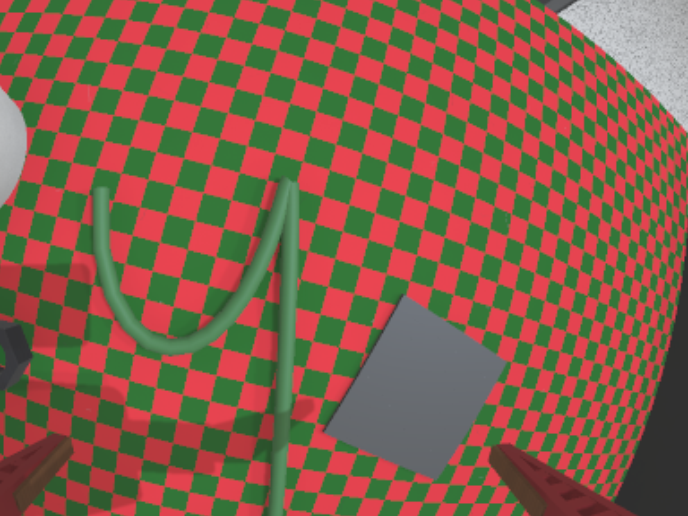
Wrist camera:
The tile @ (x=416, y=391) is how far from the camera?
1. 6.6 in
2. 3.2 in
1. 6.6 in
how far apart the tile @ (x=416, y=391) and the spot at pixel (x=439, y=160)
1. 4.0 in
2. 2.3 in
1. 4.0 in
Find the distance between the spot at pixel (x=563, y=167) and the camera.
1. 15.3 in
2. 7.7 in
2. 7.7 in
Compute the depth of the spot at pixel (x=425, y=124) in camera coordinates.
1. 6.8 in
2. 3.6 in
3. 1.9 in
1. 6.8 in
